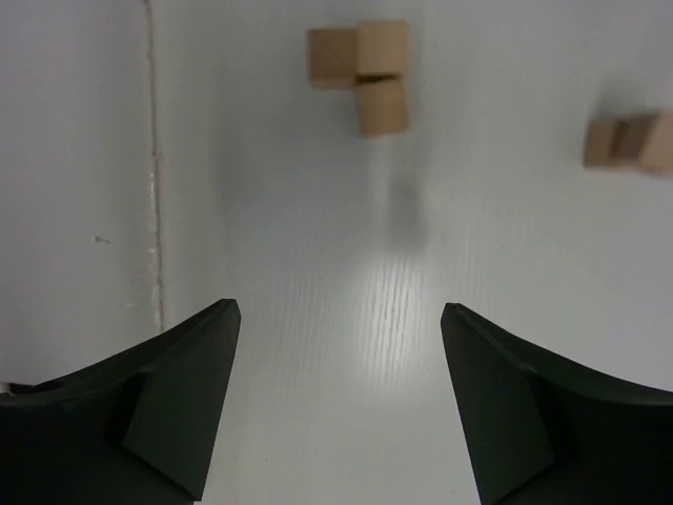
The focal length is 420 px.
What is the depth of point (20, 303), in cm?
30.7
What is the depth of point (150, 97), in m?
0.276
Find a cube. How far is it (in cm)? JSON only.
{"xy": [382, 39], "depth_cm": 24.1}
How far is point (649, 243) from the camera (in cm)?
28.6
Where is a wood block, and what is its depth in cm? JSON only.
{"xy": [332, 46], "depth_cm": 24.3}
